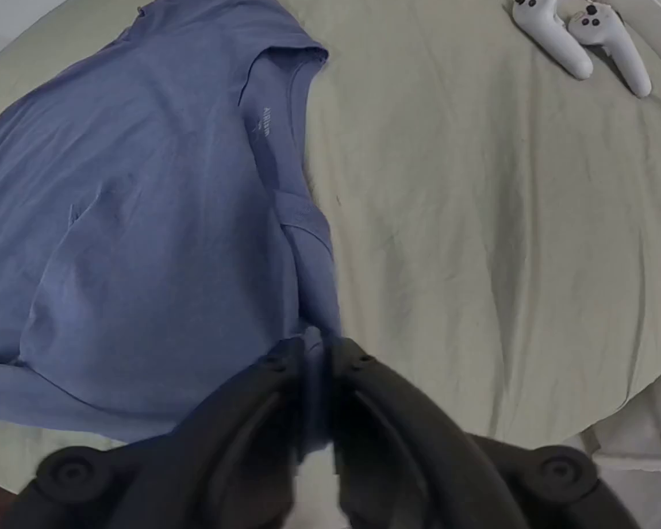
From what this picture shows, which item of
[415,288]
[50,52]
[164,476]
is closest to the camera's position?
[164,476]

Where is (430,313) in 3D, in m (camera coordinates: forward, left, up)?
(0.173, -0.054, -0.027)

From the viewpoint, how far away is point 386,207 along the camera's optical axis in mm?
195

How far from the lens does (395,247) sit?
0.187 m

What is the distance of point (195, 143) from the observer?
224 millimetres

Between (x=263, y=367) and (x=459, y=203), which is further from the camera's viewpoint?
(x=459, y=203)

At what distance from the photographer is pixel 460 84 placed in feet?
0.737

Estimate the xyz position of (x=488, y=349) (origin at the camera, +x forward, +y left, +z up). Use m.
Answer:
(0.164, -0.086, -0.049)

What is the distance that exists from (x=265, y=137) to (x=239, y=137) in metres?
0.020

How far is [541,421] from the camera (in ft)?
0.483

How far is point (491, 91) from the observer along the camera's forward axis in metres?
0.220

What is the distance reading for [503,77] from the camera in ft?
0.737

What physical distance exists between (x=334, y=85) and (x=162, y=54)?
211 millimetres

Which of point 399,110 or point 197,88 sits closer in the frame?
point 399,110

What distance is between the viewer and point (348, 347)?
10.1 cm

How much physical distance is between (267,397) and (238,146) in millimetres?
179

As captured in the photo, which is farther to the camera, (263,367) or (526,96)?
(526,96)

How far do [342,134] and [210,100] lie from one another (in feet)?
0.393

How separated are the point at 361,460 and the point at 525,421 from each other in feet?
0.415

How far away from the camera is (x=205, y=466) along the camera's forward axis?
0.174ft

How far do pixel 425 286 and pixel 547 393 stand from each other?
0.097 metres

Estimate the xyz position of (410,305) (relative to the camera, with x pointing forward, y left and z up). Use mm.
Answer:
(176, -44, -23)

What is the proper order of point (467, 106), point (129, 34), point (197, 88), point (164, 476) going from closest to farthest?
point (164, 476) → point (467, 106) → point (197, 88) → point (129, 34)
